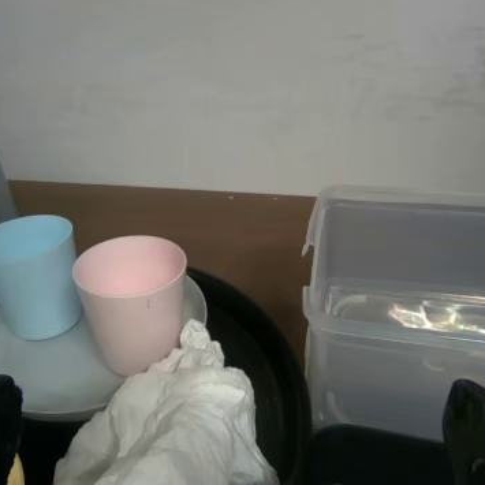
### Panning which way, left or right, would bring the blue cup through the centre of the view before it exits?
(a) right (b) left
b

### Right or left: which direction should I push the blue cup to widen its gap from the photo's centre line?
(a) right (b) left
b

